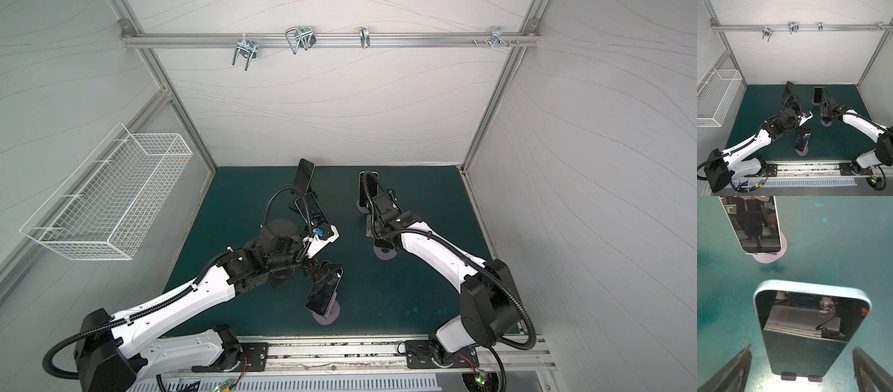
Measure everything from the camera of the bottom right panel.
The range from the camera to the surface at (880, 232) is 253 mm.
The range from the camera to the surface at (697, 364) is 220 mm.
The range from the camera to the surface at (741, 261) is 251 mm.
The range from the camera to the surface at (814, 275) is 240 mm.
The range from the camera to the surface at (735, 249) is 256 mm.
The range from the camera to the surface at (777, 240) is 187 mm.
